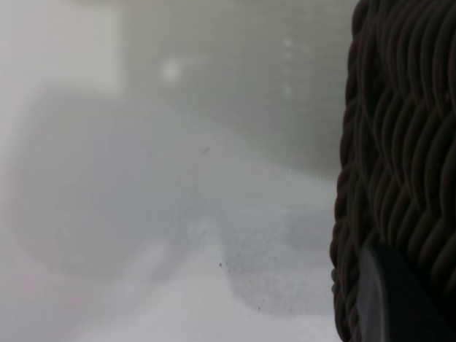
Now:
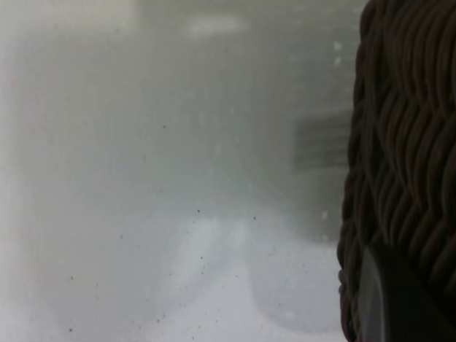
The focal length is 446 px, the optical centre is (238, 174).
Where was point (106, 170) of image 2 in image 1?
[308, 21]
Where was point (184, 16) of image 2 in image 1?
out of view
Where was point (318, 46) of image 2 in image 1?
out of view
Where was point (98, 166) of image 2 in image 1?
[305, 14]
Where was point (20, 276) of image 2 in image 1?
[197, 81]
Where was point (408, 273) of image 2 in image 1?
on the gripper
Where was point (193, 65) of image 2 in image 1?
out of view
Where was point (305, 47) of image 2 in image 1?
out of view
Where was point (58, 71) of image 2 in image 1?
out of view
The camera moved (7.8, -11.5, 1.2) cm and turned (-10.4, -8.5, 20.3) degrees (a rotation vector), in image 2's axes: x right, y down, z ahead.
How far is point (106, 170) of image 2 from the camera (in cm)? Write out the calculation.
Match in image 1: (308, 21)
Lens distortion: small
Without the rotation = (308, 21) rotated by (10.4, 8.5, -20.3) degrees = (306, -110)
Shift in y = -110 - 170 = -280 px
Pixels from centre = -110 - 174 = -284 px
Depth = (focal length * move down - pixels from centre * move ahead) / shift = (446 * (-11.5) - (-284) * 1.2) / (-280) = (-5129 - (-340.8)) / (-280) = -4788.2 / (-280) = 17.1 cm
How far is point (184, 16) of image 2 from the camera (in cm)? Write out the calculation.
Match in image 1: out of view, so can't triangulate
Depth: about 15.6 cm
